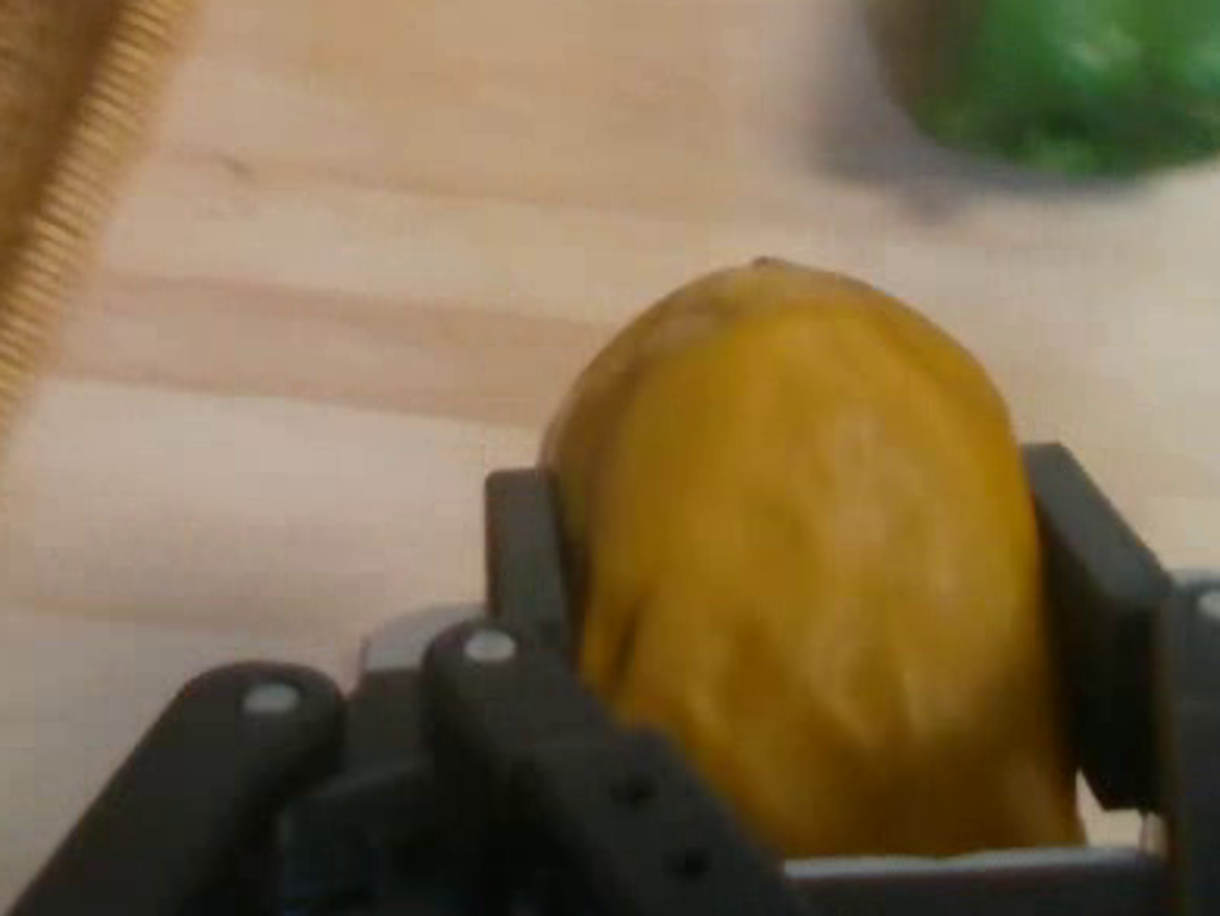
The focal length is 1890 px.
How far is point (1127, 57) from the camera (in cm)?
34.4
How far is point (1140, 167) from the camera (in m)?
0.380
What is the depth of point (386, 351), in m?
0.390
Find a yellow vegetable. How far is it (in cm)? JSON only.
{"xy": [793, 483], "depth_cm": 16.0}
